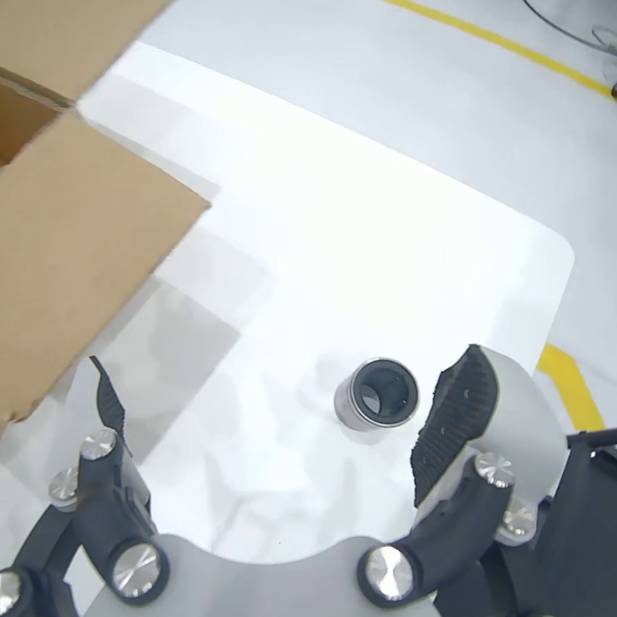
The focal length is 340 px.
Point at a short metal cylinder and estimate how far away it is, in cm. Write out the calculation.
Position in the image: (381, 396)
Edge pixels: (371, 361), (380, 428)
Apparent size = √((380 - 371)² + (428 - 361)²) = 68 px
Real size ≈ 4.9 cm
Distance from the camera = focal length × real size / apparent size = 340 × 4.9 / 68 = 24.5 cm
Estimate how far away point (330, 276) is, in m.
0.348
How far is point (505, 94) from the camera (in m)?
1.409
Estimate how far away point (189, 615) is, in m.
0.052
